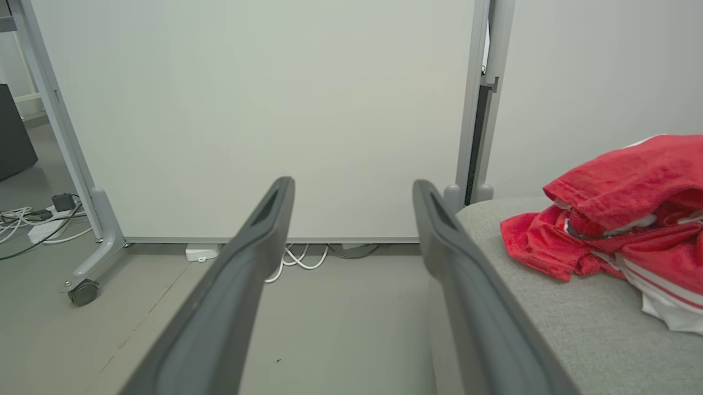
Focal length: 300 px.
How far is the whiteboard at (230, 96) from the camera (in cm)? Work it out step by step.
Real size ≈ 95.6 cm
Edge pixels: (62, 96), (465, 96)
Apparent size = 465 - 62 = 403 px
Depth = focal length · real size / apparent size = 300 · 95.6 / 403 = 71.2 cm
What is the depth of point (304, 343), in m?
0.637
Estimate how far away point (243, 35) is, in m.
0.631
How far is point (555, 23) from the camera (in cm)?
59.0
